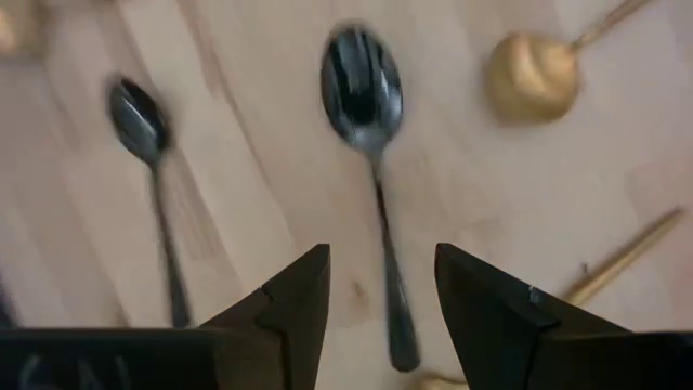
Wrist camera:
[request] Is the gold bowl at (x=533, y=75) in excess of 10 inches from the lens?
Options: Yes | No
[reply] No
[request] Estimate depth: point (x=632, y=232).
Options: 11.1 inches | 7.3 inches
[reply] 7.3 inches
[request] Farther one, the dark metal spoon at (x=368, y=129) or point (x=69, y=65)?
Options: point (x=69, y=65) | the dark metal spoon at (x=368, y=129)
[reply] point (x=69, y=65)
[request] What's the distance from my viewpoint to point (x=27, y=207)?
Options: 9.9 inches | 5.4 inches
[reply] 9.9 inches
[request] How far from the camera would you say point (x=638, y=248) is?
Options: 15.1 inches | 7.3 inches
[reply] 7.3 inches
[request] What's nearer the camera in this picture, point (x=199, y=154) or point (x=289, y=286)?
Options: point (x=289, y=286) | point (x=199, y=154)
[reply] point (x=289, y=286)
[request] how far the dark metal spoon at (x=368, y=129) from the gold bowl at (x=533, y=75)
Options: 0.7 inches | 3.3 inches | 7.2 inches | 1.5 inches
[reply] 3.3 inches
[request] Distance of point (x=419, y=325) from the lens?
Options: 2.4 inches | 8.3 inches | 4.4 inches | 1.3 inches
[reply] 8.3 inches
